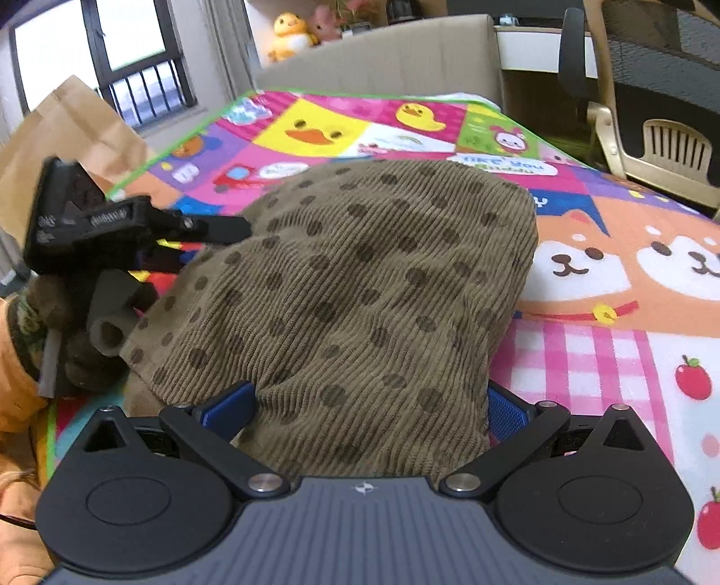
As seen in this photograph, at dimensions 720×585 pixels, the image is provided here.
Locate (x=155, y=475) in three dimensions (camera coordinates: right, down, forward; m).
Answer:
(-0.042, 0.034, 0.050)

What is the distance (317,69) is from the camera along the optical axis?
4.324 feet

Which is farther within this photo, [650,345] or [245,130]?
[245,130]

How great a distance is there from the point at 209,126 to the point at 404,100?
0.485 metres

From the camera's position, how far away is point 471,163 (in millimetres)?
383

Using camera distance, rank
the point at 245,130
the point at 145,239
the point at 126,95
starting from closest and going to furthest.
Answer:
1. the point at 145,239
2. the point at 245,130
3. the point at 126,95

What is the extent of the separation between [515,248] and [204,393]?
0.153m

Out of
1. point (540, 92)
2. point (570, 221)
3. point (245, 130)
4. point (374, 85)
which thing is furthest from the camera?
point (374, 85)

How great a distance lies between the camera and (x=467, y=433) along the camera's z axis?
10.3 centimetres

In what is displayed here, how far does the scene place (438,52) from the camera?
959 mm

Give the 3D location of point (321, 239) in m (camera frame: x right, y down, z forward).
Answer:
(-0.021, -0.030, 0.150)

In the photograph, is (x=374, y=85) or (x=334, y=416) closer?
(x=334, y=416)

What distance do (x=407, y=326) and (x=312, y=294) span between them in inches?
1.63

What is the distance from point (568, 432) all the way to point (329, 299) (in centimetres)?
10.3

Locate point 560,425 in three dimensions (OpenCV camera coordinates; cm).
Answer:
(5.0, 3.1, 7.2)

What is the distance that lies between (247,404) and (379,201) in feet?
0.353

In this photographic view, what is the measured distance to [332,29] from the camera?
4.915 feet

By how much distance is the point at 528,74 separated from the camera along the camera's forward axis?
0.947 meters

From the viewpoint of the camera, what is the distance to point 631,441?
0.062 meters

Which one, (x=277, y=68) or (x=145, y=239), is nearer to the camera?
(x=145, y=239)

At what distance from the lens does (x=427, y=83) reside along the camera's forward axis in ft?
3.518

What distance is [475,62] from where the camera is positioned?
35.92 inches

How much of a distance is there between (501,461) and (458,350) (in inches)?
2.44
